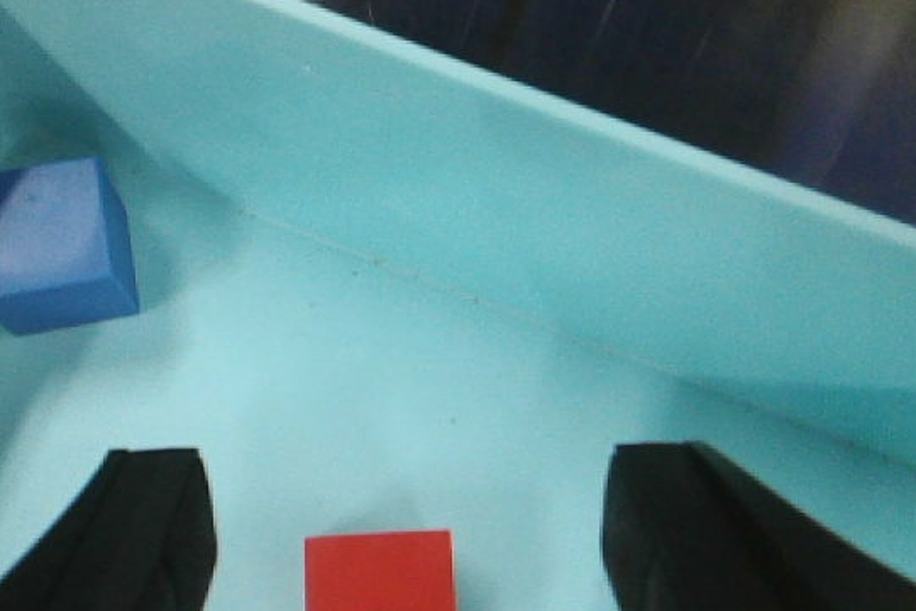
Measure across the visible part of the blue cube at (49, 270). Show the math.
Physical size ≈ 4.7 cm
Edges: (33, 165), (59, 328)
Size in the image = √((59 − 33)² + (328 − 165)²) = 165 px
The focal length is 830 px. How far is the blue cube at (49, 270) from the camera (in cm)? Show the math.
Depth = focal length × physical size / size in the image = 830 × 4.7 / 165 = 23.6 cm
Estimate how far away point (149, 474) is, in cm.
10.5
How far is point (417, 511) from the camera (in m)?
0.242
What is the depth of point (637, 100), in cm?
30.2
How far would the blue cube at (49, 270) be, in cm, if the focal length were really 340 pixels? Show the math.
Depth = focal length × physical size / size in the image = 340 × 4.7 / 165 = 9.7 cm
